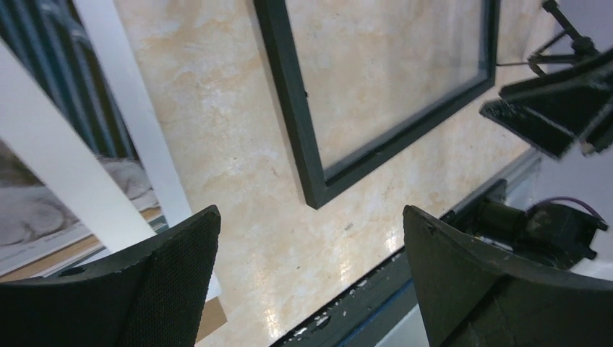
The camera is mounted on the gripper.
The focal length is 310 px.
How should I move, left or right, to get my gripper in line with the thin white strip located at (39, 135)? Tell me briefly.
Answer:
The thin white strip located at (39, 135)? left.
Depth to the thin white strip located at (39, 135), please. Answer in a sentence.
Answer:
The camera is 15.0 centimeters from the thin white strip located at (39, 135).
